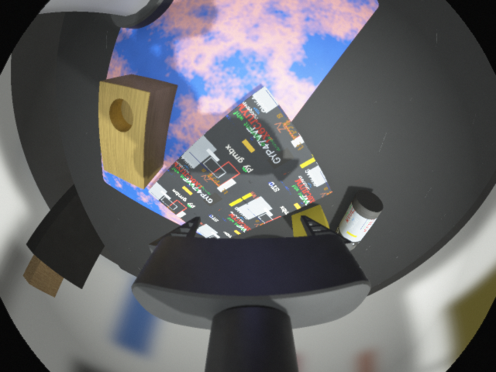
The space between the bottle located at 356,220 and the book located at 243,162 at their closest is 3.7cm.
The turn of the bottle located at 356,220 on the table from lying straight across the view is 89°.
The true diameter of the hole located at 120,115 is 3.7cm.
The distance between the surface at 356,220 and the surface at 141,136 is 28.5cm.
